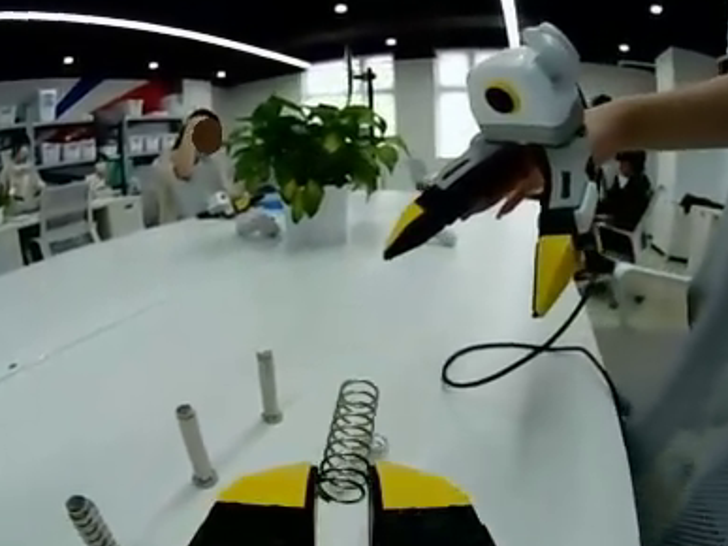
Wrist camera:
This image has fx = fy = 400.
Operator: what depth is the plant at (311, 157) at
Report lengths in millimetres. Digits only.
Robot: 763
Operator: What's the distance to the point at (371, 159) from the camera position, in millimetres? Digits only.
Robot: 838
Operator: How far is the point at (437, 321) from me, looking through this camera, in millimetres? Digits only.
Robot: 467
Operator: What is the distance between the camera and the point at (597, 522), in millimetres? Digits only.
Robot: 171
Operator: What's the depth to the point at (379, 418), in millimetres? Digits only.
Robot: 290
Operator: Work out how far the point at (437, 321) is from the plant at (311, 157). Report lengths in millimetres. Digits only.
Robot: 455
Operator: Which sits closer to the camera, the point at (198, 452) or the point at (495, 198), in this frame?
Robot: point at (198, 452)
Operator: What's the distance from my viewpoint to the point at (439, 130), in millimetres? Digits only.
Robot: 5326
